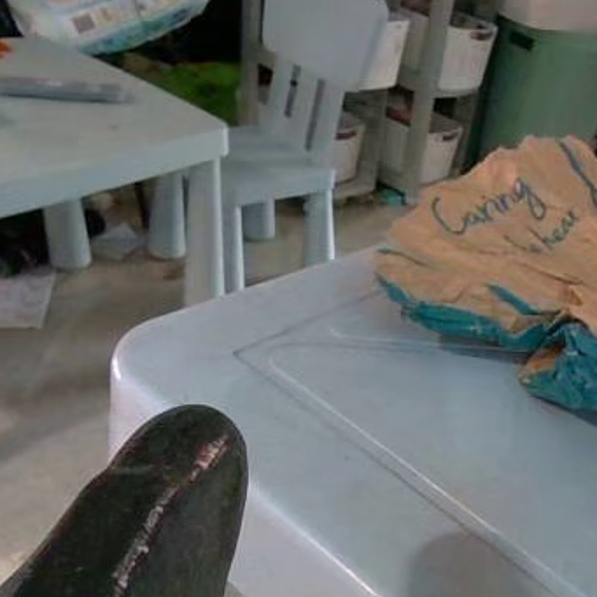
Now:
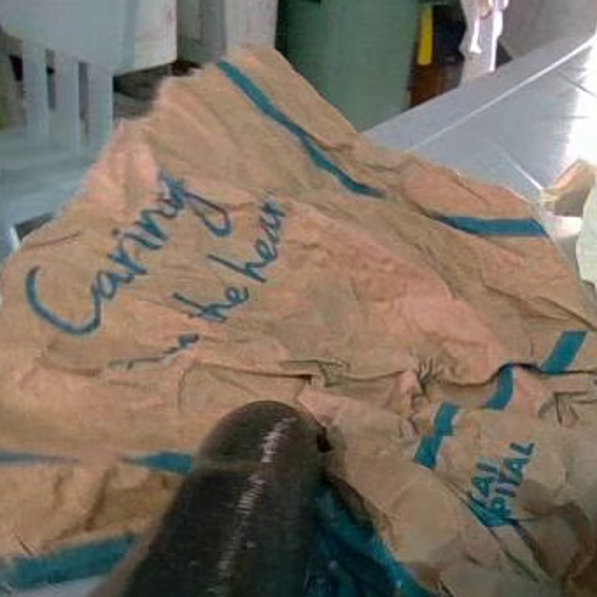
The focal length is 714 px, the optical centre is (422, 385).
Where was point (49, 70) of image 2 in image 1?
[293, 83]
